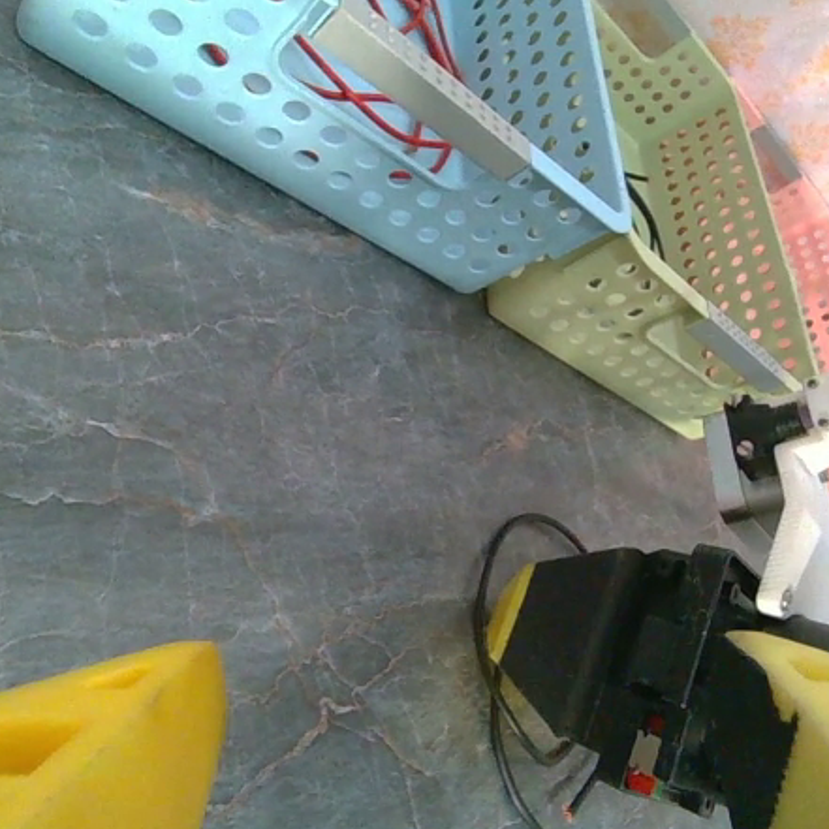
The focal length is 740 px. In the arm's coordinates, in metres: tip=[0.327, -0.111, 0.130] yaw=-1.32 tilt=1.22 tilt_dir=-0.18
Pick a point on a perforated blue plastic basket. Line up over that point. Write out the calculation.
Perforated blue plastic basket: pixel (185, 31)
Spot straight below the gripper: (65, 752)
Offset right in the picture ≈ -0.039 m (measured parallel to the ground, though from here the point appears right of the landing spot)
Offset up in the picture ≈ 0.176 m
Picture right, in the arm's axes = (cos(yaw), sin(yaw)) = (cos(-1.32), sin(-1.32)) = (0.248, -0.969)
Picture up, in the arm's axes = (-sin(yaw), cos(yaw)) = (0.969, 0.248)
Move = offset right · picture right + offset up · picture up = -0.039 · (0.248, -0.969) + 0.176 · (0.969, 0.248) = (0.161, 0.081) m
New position = tip + move = (0.327, -0.111) + (0.161, 0.081) = (0.488, -0.030) m
Distance to move = √(0.161² + 0.081²) = 0.180 m
Already lined up (within 0.02 m)? 0.180 ≥ 0.02, so no
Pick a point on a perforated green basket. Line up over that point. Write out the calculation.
Perforated green basket: pixel (619, 309)
Spot straight below the gripper: (65, 752)
Offset right in the picture ≈ 0.166 m
Offset up in the picture ≈ 0.191 m
Picture right, in the arm's axes = (cos(yaw), sin(yaw)) = (cos(-1.32), sin(-1.32)) = (0.248, -0.969)
Picture up, in the arm's axes = (-sin(yaw), cos(yaw)) = (0.969, 0.248)
Move = offset right · picture right + offset up · picture up = 0.166 · (0.248, -0.969) + 0.191 · (0.969, 0.248) = (0.226, -0.113) m
New position = tip + move = (0.327, -0.111) + (0.226, -0.113) = (0.553, -0.224) m
Distance to move = √(0.226² + (-0.113)²) = 0.253 m
Already lined up (within 0.02 m)? 0.253 ≥ 0.02, so no
